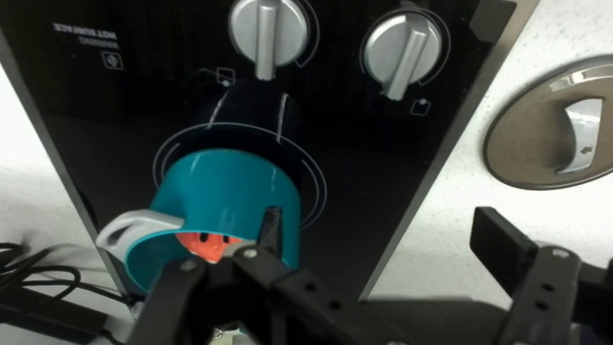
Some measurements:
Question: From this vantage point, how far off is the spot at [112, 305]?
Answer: approximately 18.8 inches

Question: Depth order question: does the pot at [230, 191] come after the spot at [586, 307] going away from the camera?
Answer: yes

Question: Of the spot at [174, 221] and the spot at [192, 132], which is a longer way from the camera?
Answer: the spot at [192, 132]

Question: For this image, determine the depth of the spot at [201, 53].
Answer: approximately 8.3 inches

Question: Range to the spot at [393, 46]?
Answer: approximately 7.4 inches

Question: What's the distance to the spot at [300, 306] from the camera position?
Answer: approximately 3.3 inches

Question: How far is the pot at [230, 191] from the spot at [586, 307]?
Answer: approximately 7.0 inches

